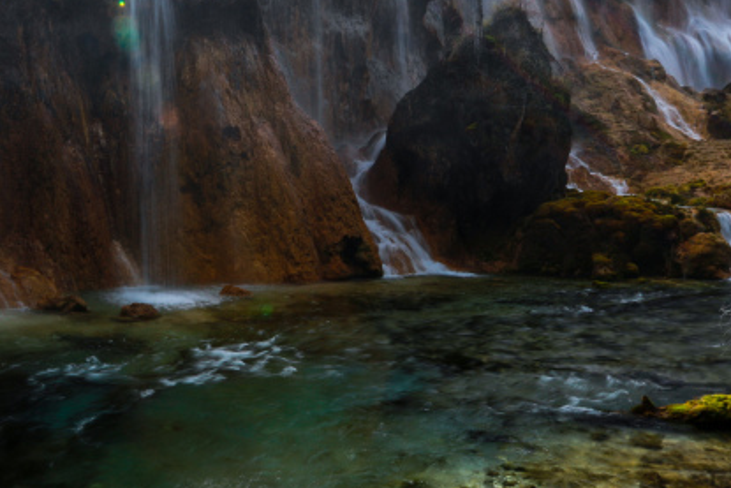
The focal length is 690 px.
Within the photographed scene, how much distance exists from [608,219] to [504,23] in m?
11.0

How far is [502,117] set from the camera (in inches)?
867

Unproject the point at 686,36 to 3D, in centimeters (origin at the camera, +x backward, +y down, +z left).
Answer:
(-3977, -1109, -1573)

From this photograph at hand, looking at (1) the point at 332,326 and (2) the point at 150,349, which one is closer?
(2) the point at 150,349

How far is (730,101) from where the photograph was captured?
33435 millimetres

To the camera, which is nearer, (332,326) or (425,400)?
(425,400)

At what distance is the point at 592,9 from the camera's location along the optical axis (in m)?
38.0

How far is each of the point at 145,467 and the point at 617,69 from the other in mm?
32349

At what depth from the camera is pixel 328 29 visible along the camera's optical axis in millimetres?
26619

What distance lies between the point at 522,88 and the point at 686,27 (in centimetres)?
2207

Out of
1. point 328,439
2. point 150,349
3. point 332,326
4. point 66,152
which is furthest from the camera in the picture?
point 66,152

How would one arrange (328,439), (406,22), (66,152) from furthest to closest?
1. (406,22)
2. (66,152)
3. (328,439)

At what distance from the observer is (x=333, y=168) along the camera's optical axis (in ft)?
68.5

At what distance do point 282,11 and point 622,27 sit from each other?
20.6 meters

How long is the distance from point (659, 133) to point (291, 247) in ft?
60.9

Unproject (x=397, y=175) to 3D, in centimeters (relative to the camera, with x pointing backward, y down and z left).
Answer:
(-2389, -243, -78)

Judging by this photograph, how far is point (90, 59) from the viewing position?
1720 cm

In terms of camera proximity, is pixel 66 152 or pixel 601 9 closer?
pixel 66 152

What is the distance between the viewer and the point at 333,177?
2067 cm

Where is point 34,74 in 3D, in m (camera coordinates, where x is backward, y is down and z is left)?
(-16.01, -4.37, 8.52)

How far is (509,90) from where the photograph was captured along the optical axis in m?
22.4

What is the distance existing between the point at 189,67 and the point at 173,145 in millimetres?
2416

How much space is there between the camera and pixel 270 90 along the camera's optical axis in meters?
20.5
